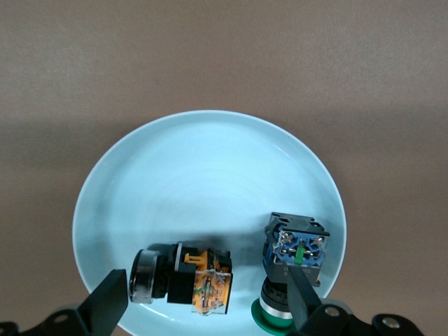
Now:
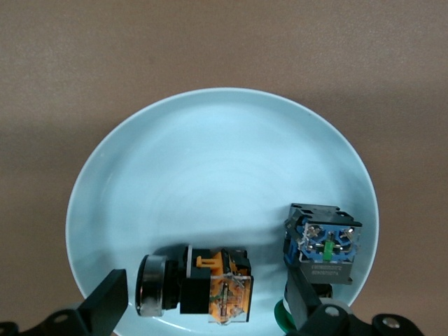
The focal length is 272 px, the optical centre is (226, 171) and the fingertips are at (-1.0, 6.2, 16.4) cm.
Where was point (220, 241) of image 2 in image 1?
[207, 242]
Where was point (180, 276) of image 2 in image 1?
[169, 269]
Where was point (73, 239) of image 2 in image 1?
[79, 230]
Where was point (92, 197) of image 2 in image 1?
[97, 195]
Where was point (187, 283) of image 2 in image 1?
[175, 275]
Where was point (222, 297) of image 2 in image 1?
[204, 290]
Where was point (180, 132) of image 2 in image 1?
[177, 144]
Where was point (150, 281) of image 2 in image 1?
[143, 272]
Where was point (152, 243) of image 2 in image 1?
[147, 239]
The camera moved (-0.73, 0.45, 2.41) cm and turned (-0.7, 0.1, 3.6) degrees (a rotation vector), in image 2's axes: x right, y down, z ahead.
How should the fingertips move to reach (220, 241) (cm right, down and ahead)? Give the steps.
In image 1: (207, 242)
Lens distortion: small
Corrected for the turn = (207, 242) rotated by (0.7, -0.1, -3.6) degrees = (211, 240)
Shift in x = 211 − 220 = -9 px, too small to triangulate
Estimated depth ≈ 18.1 cm
Right of the camera = (x − centre x) × depth ÷ focal length = (220 − 226) × 18.1 ÷ 272 = -0.4 cm
Down from the camera = (y − centre y) × depth ÷ focal length = (241 − 171) × 18.1 ÷ 272 = 4.7 cm
From the fingertips = (right, down, depth) − fingertips = (-0.4, 4.7, 18.1) − (-1.0, 6.2, 16.4) = (0.6, -1.5, 1.7) cm
Between the fingers? no
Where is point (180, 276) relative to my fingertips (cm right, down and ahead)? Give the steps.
In image 1: (169, 269)
Lens distortion: small
Corrected for the turn = (169, 269) rotated by (0.7, -0.1, -3.6) degrees = (175, 269)
Shift in y = 269 − 276 = -7 px, too small to triangulate
Estimated depth ≈ 15.6 cm
Right of the camera = (x − centre x) × depth ÷ focal length = (180 − 226) × 15.6 ÷ 272 = -2.6 cm
Down from the camera = (y − centre y) × depth ÷ focal length = (276 − 171) × 15.6 ÷ 272 = 6.0 cm
From the fingertips = (right, down, depth) − fingertips = (-2.6, 6.0, 15.6) − (-1.0, 6.2, 16.4) = (-1.6, -0.2, -0.8) cm
Between the fingers? yes
